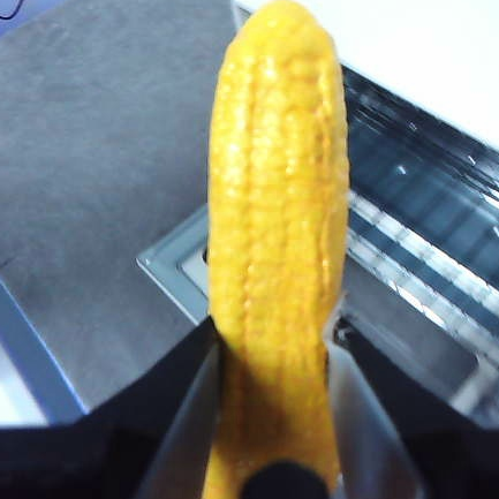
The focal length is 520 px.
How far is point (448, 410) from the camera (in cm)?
8.7
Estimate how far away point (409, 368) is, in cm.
41.8
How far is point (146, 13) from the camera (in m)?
0.71
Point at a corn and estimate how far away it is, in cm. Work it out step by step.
Position in the image: (277, 242)
Edges: (207, 252), (345, 254)
Span in the image = sqrt((345 - 207)^2 + (254 - 252)^2) = 138 px
Actual span ≈ 3.1 cm
Depth = focal length * actual span / span in the image = 520 * 3.1 / 138 = 11.7 cm
